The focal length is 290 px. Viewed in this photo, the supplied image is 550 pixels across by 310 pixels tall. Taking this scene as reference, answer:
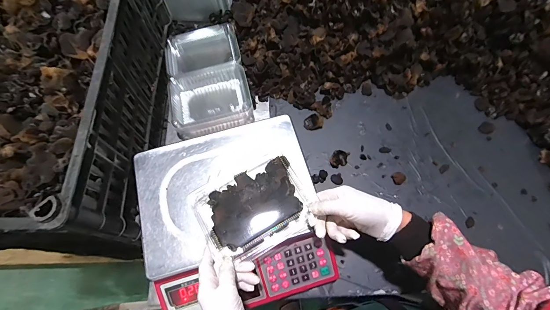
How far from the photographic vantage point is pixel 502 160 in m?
0.617

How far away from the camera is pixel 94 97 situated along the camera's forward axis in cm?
41.0

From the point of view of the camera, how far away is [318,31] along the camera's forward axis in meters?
0.656

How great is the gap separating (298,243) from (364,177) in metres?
0.216

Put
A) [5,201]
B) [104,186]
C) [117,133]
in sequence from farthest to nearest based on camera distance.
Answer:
1. [117,133]
2. [104,186]
3. [5,201]

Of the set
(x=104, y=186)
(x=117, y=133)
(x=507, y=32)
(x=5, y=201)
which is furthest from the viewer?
(x=507, y=32)

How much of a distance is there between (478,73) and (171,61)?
28.35 inches

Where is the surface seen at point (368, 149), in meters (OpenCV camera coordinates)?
(0.206, -0.011, 0.635)

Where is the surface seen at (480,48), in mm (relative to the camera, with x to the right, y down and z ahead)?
(450, -233, 635)

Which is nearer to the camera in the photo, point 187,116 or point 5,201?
point 5,201

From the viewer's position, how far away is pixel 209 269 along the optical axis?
40.3 cm

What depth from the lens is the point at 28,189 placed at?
379 mm

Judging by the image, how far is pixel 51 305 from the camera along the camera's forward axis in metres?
1.266

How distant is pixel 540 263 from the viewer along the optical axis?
0.543m

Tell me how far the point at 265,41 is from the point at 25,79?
449 mm

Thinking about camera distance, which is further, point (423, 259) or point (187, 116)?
point (187, 116)

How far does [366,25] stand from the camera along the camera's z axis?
0.647m

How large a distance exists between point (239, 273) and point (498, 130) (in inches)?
24.92

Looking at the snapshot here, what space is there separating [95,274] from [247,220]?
1226 millimetres

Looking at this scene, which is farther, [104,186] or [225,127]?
[225,127]

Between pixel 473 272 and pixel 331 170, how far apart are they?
12.24 inches

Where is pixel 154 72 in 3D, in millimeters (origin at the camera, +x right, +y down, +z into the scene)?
(-270, -184, 648)

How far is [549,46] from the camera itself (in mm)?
607
